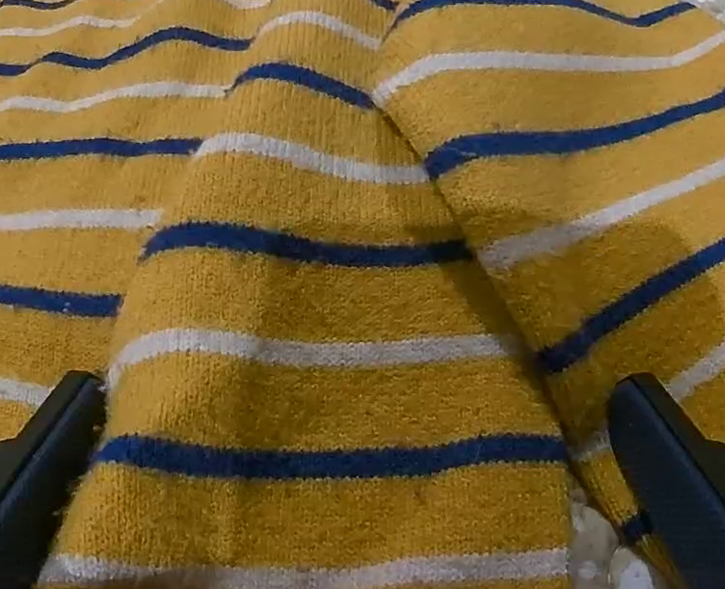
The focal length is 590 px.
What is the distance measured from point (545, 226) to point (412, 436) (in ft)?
0.166

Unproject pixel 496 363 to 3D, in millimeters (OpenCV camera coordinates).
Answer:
(26, 14, 114)

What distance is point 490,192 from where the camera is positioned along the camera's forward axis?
0.118m

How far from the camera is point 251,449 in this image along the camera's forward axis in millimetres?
100

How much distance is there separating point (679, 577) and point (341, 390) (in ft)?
0.228

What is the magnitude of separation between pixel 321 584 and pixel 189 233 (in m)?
0.069

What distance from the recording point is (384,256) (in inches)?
4.76

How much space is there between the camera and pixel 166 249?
0.111m

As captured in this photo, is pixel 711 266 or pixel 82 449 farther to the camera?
pixel 711 266

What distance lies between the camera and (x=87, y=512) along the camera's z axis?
84 mm

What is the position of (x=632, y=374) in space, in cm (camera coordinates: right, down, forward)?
(5.0, 1.6, 10.3)

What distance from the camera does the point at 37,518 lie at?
81 mm

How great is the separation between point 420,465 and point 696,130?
0.118 metres

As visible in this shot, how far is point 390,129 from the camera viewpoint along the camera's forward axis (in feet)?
0.440

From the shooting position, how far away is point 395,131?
13.4 centimetres

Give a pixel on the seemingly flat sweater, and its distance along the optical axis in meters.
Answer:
(276, 218), 0.115 meters

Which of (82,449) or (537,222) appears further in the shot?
(537,222)
